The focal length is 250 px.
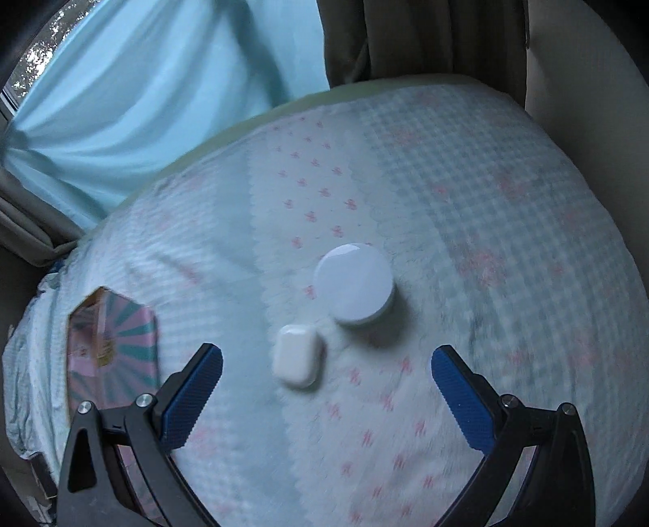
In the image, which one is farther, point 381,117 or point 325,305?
point 381,117

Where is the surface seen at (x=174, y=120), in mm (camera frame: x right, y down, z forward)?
(-456, -472, 540)

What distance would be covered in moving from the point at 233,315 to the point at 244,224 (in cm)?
12.0

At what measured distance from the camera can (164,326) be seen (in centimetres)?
29.1

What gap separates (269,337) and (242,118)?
68.0 centimetres

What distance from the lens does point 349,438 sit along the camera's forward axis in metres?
0.190

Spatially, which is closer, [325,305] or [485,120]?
[325,305]

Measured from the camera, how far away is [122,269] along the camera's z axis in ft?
1.229

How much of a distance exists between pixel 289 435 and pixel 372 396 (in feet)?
0.294

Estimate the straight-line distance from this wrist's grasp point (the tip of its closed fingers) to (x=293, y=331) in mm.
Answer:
102

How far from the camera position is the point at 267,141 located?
0.362 metres

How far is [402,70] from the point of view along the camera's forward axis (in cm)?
37.4

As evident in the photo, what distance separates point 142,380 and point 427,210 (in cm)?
41.0

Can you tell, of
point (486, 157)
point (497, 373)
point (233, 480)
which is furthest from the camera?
point (486, 157)

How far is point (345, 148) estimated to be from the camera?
12.23 inches

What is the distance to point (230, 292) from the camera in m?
0.279

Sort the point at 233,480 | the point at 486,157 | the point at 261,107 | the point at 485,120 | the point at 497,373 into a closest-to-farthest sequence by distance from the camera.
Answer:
the point at 497,373 < the point at 233,480 < the point at 486,157 < the point at 485,120 < the point at 261,107

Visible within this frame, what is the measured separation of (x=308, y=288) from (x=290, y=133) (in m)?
0.268

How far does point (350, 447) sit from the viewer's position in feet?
0.612

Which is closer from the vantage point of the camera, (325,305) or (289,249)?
(325,305)

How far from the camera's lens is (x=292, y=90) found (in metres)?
0.566

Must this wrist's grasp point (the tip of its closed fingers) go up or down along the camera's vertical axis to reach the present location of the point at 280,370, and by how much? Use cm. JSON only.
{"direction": "down", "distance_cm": 5.0}

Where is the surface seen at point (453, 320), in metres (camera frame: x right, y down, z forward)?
(0.116, 0.039, 0.202)

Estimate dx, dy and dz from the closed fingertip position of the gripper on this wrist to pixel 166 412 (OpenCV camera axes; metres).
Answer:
(-0.052, 0.007, -0.070)

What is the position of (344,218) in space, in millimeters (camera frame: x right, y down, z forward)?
(22, -64, 270)

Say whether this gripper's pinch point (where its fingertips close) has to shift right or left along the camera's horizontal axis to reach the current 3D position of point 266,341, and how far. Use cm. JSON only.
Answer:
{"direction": "left", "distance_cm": 6.1}

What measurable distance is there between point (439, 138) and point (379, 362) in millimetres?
294
